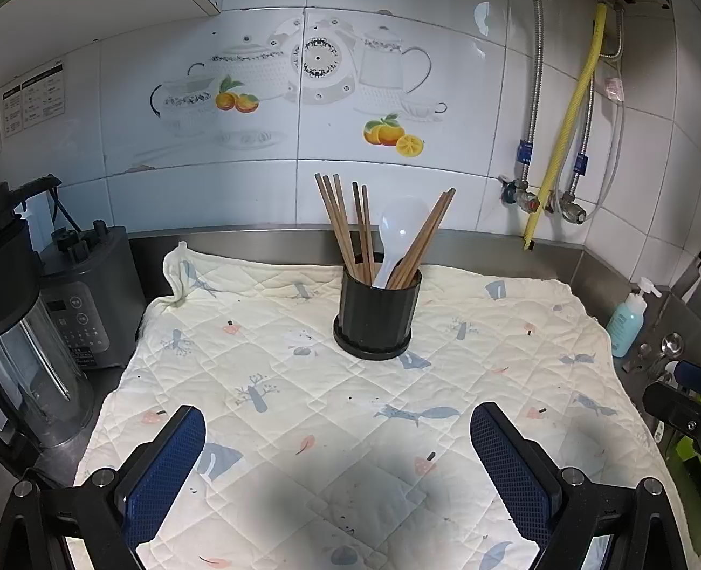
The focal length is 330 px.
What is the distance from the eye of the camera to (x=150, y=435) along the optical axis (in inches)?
11.36

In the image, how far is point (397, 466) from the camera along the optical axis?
302 millimetres

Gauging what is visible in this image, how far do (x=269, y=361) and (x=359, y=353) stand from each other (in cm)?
11.9

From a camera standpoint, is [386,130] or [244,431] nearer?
[244,431]

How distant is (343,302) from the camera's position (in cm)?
43.1

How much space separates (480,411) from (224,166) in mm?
488

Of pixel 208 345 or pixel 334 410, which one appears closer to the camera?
pixel 334 410

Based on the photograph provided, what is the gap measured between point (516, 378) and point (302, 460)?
1.036 ft

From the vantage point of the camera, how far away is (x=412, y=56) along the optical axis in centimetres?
41.6

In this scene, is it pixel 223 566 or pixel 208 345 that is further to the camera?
pixel 208 345

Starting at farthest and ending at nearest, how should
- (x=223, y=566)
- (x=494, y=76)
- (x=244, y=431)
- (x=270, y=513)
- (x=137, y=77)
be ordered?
(x=494, y=76) → (x=137, y=77) → (x=244, y=431) → (x=270, y=513) → (x=223, y=566)

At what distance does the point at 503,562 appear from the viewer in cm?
20.2

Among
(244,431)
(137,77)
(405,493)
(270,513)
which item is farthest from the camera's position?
(137,77)

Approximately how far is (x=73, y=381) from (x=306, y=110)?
1.604 feet

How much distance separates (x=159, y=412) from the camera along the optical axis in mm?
318

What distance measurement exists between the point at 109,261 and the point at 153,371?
0.512 ft

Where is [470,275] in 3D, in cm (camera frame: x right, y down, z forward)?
(22.2, -2.0, 58.8)

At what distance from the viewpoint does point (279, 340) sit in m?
0.45

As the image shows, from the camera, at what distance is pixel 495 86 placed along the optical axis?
0.45 m

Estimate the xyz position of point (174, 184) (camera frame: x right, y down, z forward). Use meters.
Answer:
(-0.276, -0.165, 0.461)

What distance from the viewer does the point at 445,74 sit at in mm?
435

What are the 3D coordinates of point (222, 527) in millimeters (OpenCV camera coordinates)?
(-113, 215, 223)

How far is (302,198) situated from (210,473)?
41.0 cm
